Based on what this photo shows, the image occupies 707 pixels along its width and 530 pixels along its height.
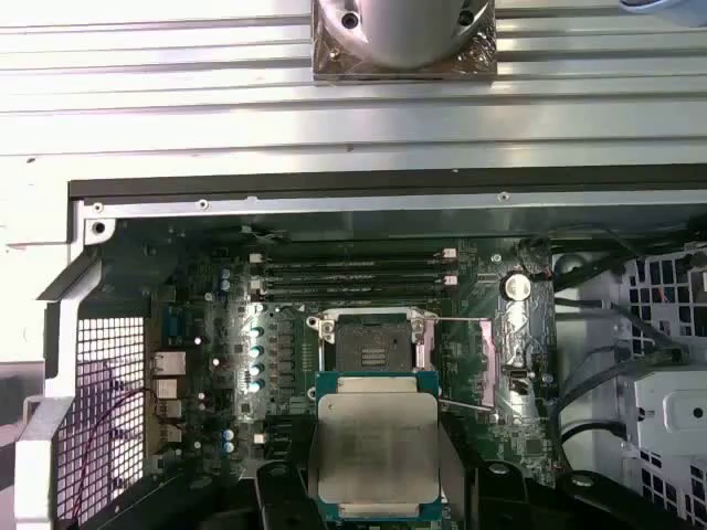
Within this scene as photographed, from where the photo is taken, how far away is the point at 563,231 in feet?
1.069

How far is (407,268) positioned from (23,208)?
0.802ft

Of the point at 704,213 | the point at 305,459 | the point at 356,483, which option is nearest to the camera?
the point at 305,459

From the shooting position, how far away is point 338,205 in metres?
0.201

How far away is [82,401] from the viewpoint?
23.9 cm

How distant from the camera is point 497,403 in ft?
1.107

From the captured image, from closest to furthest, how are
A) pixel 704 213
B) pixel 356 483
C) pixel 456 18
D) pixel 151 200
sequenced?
1. pixel 356 483
2. pixel 151 200
3. pixel 704 213
4. pixel 456 18

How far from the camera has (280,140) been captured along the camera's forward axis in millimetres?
382

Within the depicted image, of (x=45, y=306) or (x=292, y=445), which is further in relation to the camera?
(x=45, y=306)

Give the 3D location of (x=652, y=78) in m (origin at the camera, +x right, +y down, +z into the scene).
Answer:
(0.259, -0.165, 0.373)

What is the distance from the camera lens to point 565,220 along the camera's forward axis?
0.290 metres

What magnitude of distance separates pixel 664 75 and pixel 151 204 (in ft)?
1.386

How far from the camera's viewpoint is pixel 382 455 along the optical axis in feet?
0.507

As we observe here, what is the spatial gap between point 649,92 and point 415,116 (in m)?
0.201

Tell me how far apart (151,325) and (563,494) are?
0.292m

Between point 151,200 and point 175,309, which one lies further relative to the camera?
point 175,309

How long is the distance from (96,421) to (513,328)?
291 millimetres

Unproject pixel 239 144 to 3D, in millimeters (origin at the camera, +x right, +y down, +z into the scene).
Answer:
(-98, -110, 383)

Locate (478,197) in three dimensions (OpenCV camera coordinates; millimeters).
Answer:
(58, -33, 200)

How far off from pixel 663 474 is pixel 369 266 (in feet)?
0.853

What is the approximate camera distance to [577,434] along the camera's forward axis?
346mm

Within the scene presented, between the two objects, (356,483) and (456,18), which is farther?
(456,18)

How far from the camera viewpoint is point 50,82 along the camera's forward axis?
0.382m
